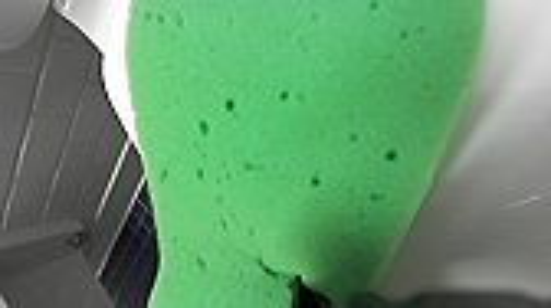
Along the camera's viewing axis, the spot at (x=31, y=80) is 489 mm out.
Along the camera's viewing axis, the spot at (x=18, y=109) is 506 mm out.
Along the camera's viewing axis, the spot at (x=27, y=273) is 711 mm out.
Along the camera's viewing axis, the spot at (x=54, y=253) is 773 mm out.
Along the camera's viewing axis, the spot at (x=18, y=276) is 687 mm out.
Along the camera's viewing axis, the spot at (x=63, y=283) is 753 mm out.
